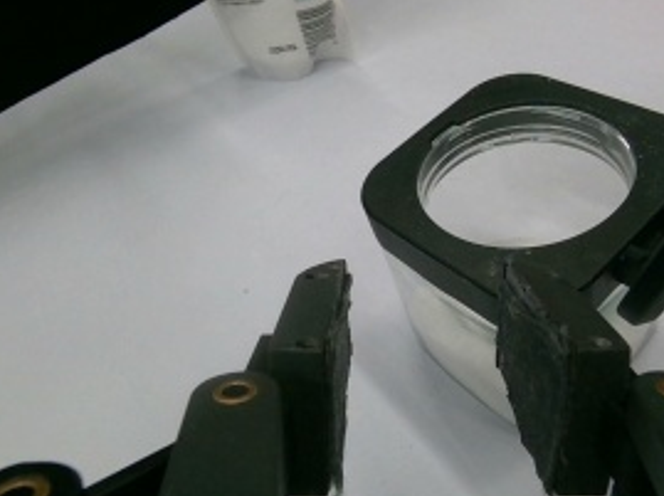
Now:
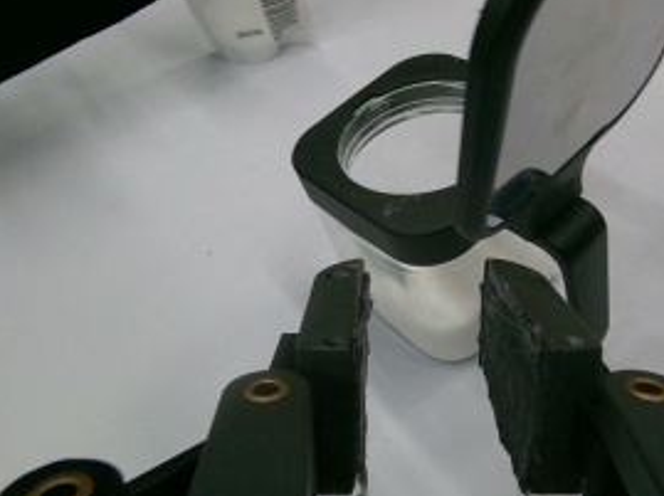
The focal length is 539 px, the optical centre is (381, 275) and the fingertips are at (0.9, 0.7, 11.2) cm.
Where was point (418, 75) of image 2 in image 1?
[504, 99]
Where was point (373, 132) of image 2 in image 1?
[449, 165]
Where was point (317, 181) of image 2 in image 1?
[389, 223]
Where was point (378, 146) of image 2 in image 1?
[454, 182]
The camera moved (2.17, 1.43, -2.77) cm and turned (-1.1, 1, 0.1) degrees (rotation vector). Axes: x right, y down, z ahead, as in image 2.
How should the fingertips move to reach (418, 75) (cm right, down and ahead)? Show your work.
In image 1: (504, 99)
Lens distortion: small
Without the rotation = (504, 99) rotated by (1.1, -1, -0.1) degrees = (495, 88)
Shift in x = 495 - 418 = 77 px
Pixels from centre = 495 - 381 = 114 px
Depth = (focal length * move right - pixels from centre * move ahead) / shift = (539 * 2.17 - 114 * (-2.77)) / 77 = (1169.63 - (-315.78)) / 77 = 1485.41 / 77 = 19.3 cm
Right of the camera = (x - centre x) * depth / focal length = (418 - 381) * 19.3 / 539 = 1.3 cm
Down from the camera = (y - centre y) * depth / focal length = (75 - 275) * 19.3 / 539 = -7.2 cm
From the fingertips = (right, down, depth) - fingertips = (1.3, -7.2, 19.3) - (0.9, 0.7, 11.2) = (0.4, -7.9, 8.1) cm
Is that point where the fingertips would close? no
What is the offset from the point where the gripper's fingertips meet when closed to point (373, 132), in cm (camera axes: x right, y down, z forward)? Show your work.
In image 1: (449, 165)
Lens distortion: small
Without the rotation = (449, 165) rotated by (1.1, -1, -0.1) degrees = (440, 154)
Shift in x = 440 - 373 = 67 px
Pixels from centre = 440 - 381 = 59 px
Depth = (focal length * move right - pixels from centre * move ahead) / shift = (539 * 2.17 - 59 * (-2.77)) / 67 = (1169.63 - (-163.43)) / 67 = 1333.06 / 67 = 19.9 cm
Right of the camera = (x - centre x) * depth / focal length = (373 - 381) * 19.9 / 539 = -0.3 cm
Down from the camera = (y - centre y) * depth / focal length = (132 - 275) * 19.9 / 539 = -5.3 cm
From the fingertips = (right, down, depth) - fingertips = (-0.3, -5.3, 19.9) - (0.9, 0.7, 11.2) = (-1.2, -6.0, 8.7) cm
Is that point where the fingertips would close? no
